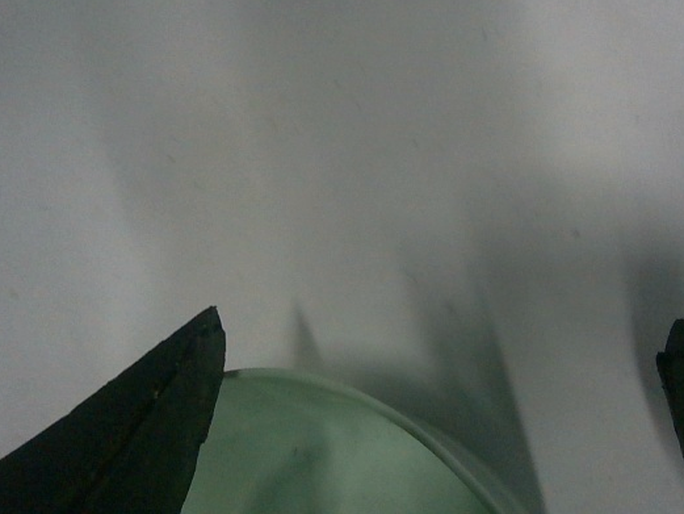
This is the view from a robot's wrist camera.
**Question:** Exercise: find the lateral displacement from the fingertips to the green bowl seen at (322, 450). [meters] Count right as positive.
**Answer:** -0.029

**Question:** How far to go forward till I'm level with the green bowl seen at (322, 450) in meters?
**Answer:** 0.012

**Question:** My hand camera: how far up or down to the green bowl seen at (322, 450) from my aim in meters? Positive means down.
**Answer:** 0.055

